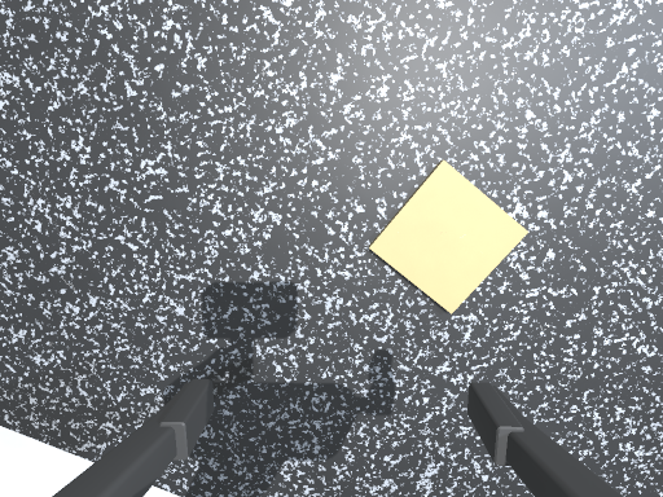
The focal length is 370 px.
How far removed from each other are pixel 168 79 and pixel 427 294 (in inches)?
8.67

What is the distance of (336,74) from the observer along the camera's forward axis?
0.767 ft

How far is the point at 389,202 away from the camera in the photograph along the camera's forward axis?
249mm

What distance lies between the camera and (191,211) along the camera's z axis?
256mm

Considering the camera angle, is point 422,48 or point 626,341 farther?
point 626,341

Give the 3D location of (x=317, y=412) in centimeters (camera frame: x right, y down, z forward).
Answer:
(-1.0, 12.5, 28.4)

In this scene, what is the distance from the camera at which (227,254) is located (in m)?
0.261

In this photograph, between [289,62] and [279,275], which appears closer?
[289,62]

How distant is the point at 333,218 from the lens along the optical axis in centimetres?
25.3

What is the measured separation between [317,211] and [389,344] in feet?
0.358

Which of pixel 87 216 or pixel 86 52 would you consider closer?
pixel 86 52

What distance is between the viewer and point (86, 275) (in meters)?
0.269

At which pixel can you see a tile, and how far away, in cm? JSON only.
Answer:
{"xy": [447, 237], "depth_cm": 24.5}

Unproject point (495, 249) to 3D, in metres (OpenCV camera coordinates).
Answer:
(0.108, 0.000, 0.245)

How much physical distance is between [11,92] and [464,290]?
0.327 meters

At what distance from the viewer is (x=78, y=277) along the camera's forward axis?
26.9 centimetres

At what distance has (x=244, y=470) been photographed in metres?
0.297

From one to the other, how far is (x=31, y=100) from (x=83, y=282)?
0.414ft
